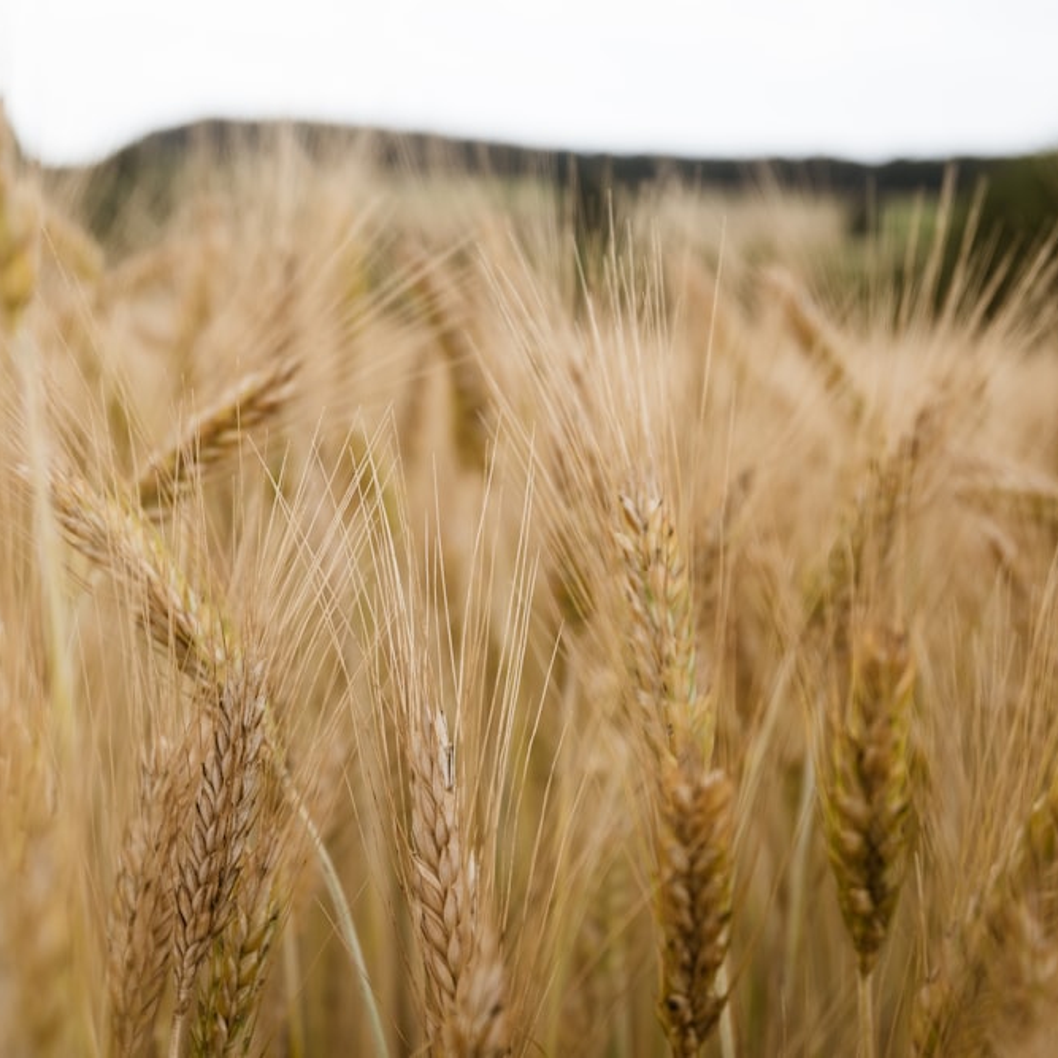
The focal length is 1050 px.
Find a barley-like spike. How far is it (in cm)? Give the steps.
Location: (219, 828)
Endpoints: (175, 1044), (251, 667)
Span in the image = sqrt((251 - 175)^2 + (1044 - 667)^2) = 385 px
Actual span ≈ 7.5 cm
Distance from the camera = focal length * actual span / span in the image = 1050 * 7.5 / 385 = 20.5 cm
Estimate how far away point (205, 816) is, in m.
0.205
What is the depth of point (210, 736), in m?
0.212
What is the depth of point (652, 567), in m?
0.235
